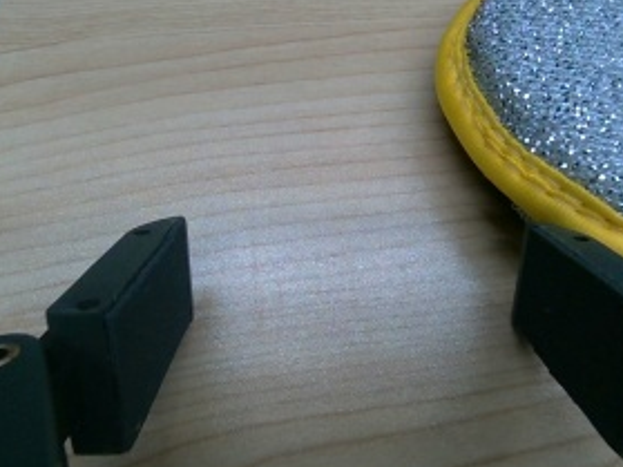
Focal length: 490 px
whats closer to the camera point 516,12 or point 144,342 point 144,342
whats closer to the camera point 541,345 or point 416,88 point 541,345
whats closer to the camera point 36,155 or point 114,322 point 114,322
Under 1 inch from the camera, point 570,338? nope
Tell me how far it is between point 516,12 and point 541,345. 3.2 inches
